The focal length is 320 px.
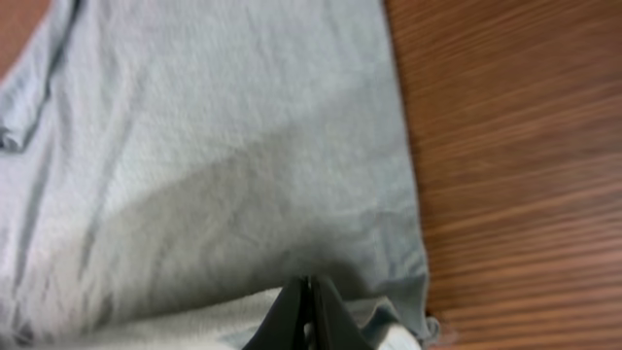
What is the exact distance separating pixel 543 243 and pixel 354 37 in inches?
5.62

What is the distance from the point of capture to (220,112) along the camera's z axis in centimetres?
20.4

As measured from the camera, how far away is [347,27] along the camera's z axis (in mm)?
165

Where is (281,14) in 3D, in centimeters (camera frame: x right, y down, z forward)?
(-1.5, -8.9, 17.5)

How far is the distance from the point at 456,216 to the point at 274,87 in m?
0.125

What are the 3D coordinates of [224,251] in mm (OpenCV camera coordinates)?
(-61, 57, 230)

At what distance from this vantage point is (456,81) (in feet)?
0.504

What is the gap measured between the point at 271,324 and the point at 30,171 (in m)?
0.337

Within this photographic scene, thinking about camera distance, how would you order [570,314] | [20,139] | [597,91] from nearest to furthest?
[597,91] → [570,314] → [20,139]

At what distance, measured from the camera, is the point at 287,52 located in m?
0.179

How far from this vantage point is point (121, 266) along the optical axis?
0.905ft

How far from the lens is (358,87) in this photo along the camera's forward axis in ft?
0.559

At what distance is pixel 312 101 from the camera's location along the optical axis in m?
0.181

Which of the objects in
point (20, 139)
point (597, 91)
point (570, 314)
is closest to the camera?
point (597, 91)

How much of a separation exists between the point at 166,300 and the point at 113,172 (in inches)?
4.56

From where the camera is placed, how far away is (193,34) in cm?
19.7

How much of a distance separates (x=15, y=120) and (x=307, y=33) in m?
0.282

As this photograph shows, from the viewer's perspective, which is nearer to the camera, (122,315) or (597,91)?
(597,91)

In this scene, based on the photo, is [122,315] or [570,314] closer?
[570,314]

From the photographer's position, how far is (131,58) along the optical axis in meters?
0.218

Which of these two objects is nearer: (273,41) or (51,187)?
(273,41)

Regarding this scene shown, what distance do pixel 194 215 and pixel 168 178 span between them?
0.110 feet

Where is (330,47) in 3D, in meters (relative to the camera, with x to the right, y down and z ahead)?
(0.012, -0.069, 0.170)
